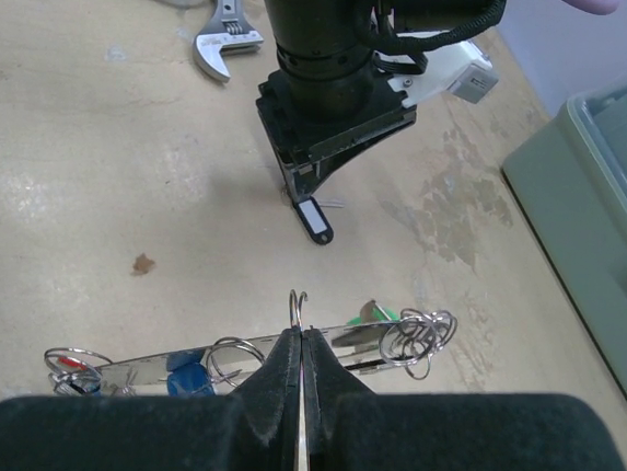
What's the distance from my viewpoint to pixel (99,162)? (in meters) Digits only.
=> 0.350
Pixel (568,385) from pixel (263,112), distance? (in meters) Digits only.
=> 0.400
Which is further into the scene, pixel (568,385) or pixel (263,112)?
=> pixel (568,385)
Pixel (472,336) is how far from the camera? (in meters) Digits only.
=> 0.442
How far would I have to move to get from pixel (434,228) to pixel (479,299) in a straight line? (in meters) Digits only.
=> 0.081
